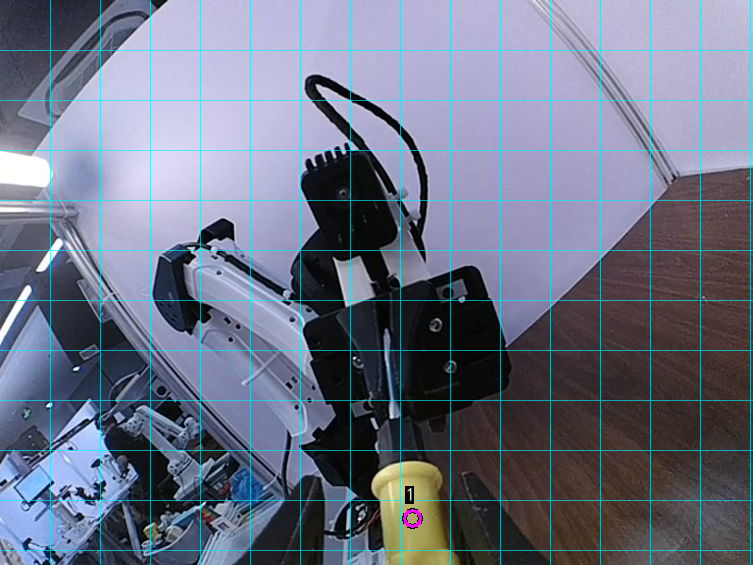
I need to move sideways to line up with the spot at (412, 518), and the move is 5mm to the right.
